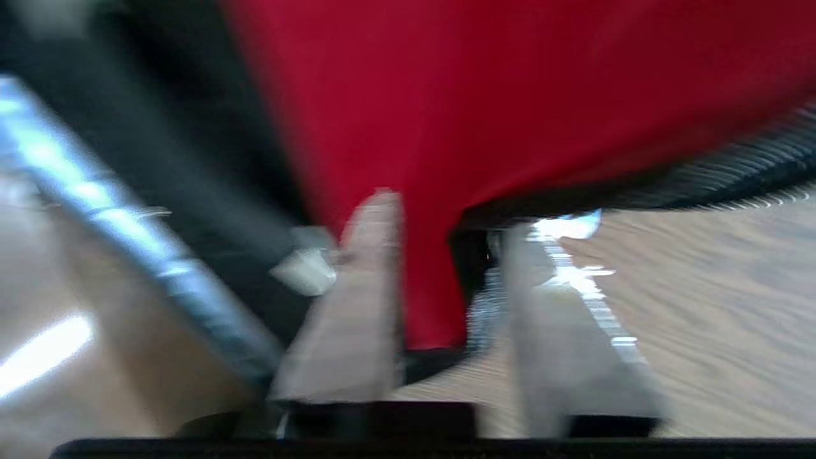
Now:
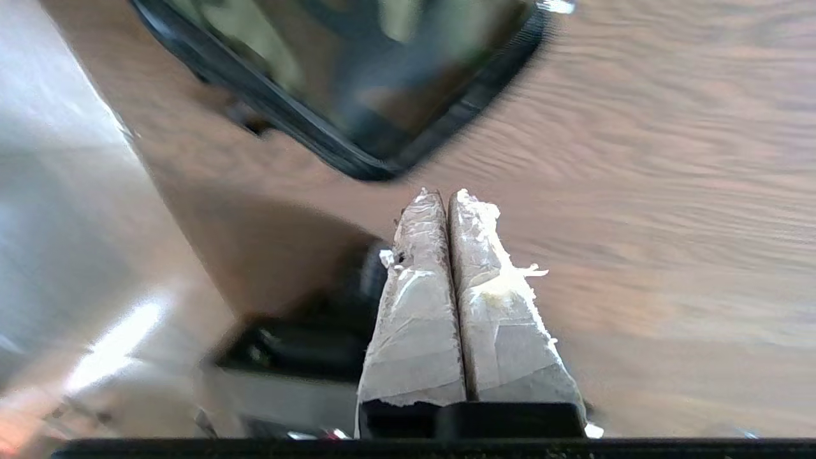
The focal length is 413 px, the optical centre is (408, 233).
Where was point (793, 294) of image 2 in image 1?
out of view
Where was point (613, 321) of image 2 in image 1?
out of view
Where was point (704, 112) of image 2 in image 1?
[694, 328]
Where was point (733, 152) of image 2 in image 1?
[721, 374]
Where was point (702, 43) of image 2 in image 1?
[703, 260]
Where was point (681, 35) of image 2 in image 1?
[680, 246]
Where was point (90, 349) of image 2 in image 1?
out of view
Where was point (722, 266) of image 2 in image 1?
out of view
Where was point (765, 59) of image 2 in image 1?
[771, 293]
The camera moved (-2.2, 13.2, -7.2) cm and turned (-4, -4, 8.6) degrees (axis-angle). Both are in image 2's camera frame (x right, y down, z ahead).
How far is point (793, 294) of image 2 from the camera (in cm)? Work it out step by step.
Match in image 1: out of view, so can't triangulate
Estimated depth: about 46.3 cm
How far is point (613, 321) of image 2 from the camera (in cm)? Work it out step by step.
Match in image 1: out of view, so can't triangulate
Estimated depth: about 57.2 cm
